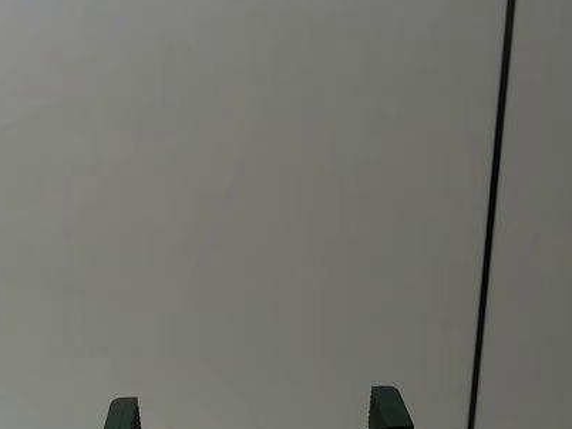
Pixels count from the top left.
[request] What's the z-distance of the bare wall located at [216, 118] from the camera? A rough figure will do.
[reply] about 35 centimeters
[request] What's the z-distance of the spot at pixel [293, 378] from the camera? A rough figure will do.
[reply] about 37 centimeters
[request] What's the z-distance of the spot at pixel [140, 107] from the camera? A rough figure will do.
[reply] about 36 centimeters
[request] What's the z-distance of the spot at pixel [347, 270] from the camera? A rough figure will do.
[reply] about 34 centimeters
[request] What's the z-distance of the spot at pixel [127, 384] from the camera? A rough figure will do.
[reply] about 41 centimeters
